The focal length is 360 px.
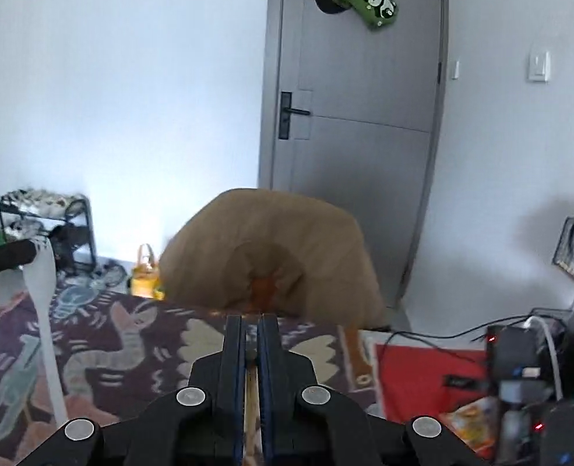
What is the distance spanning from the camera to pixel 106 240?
6.329 ft

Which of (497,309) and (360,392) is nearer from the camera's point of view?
(360,392)

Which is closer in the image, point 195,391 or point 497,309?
point 195,391

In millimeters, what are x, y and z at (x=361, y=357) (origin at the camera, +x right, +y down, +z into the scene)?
(122, 199, 546)

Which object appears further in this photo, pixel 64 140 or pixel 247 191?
pixel 64 140

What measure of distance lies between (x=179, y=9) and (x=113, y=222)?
121.9 cm

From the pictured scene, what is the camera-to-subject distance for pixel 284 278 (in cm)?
78.3

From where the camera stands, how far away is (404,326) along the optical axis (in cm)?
171.1

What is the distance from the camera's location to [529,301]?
76.2 centimetres

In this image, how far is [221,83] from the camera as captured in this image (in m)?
1.556

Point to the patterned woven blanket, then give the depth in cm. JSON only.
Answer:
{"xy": [102, 358], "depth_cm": 47.2}

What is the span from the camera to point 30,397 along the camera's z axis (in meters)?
0.366

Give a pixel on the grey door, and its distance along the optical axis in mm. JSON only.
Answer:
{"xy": [359, 113], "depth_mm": 1571}

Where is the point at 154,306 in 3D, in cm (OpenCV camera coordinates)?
(-24.3, 13.6, 62.1)

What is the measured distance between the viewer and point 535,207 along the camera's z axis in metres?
0.786

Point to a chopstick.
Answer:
(251, 393)

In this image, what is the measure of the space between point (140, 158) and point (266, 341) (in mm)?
1834

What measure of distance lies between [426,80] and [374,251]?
901 mm

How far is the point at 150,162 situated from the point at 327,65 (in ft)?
3.268

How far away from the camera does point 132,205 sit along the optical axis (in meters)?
1.829
